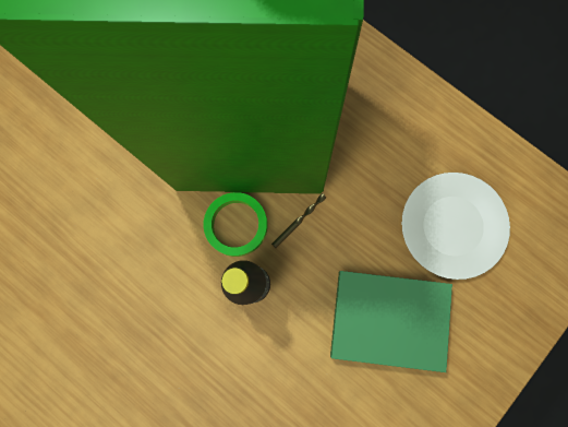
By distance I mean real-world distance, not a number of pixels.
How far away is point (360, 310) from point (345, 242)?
0.375 ft

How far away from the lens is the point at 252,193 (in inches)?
34.33

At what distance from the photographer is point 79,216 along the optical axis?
87.5cm

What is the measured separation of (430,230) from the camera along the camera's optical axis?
0.850 m

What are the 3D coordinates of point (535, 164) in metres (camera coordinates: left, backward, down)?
(-0.420, -0.865, -0.082)

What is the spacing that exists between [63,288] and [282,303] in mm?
357

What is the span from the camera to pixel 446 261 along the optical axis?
836 mm

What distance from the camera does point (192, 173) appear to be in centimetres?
74.0

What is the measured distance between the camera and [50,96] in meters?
0.908

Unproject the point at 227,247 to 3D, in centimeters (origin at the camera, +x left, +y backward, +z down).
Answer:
(9.0, -83.6, 5.4)

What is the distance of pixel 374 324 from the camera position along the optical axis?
2.626 feet

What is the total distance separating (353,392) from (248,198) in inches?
13.69

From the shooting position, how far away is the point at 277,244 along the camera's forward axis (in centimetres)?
84.7

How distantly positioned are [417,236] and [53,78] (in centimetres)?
60.0
